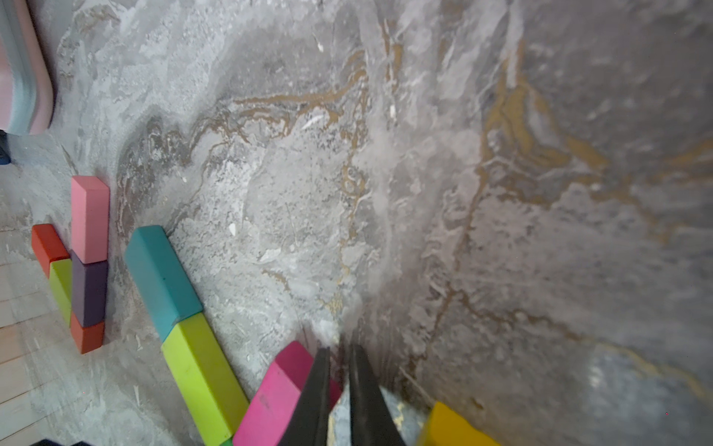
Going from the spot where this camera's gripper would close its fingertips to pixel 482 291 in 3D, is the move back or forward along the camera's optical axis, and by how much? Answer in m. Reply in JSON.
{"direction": "back", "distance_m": 0.021}

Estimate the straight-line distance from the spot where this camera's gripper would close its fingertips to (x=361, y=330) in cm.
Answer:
1.3

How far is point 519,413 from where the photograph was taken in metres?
0.07

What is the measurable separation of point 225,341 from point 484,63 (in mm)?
165

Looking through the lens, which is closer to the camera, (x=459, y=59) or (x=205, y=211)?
(x=459, y=59)

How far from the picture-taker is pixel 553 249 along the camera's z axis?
65 millimetres

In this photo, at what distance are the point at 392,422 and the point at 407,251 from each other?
4.5cm

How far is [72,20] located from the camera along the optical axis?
0.657 feet

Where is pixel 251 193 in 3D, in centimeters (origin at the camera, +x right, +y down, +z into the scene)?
(-4.3, -1.2, 11.8)

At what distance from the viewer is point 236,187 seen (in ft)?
0.41

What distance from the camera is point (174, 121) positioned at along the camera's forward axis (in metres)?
0.14

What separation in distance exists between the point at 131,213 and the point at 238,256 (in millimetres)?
117

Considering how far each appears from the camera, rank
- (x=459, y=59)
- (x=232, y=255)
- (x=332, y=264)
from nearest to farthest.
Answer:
(x=459, y=59) → (x=332, y=264) → (x=232, y=255)

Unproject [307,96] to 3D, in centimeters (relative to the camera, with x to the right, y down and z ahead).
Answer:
(-1.4, -4.5, 9.8)

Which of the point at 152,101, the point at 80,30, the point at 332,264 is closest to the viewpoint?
the point at 332,264

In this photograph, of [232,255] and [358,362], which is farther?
[232,255]

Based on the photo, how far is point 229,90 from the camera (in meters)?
0.12

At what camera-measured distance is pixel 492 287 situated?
2.87 inches

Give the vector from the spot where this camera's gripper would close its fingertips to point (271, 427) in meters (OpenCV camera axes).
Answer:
(-0.030, 0.029, 0.008)

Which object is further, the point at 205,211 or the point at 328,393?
the point at 205,211

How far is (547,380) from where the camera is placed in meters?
0.07

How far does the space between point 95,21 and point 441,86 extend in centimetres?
25.2

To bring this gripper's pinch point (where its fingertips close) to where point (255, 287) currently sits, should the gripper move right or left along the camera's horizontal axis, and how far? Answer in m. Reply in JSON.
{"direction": "left", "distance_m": 0.044}

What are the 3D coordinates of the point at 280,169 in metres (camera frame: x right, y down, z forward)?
(-0.027, -0.020, 0.108)

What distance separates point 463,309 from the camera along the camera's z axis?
7.8cm

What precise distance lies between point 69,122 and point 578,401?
1.222 ft

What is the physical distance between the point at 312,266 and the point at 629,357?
0.311ft
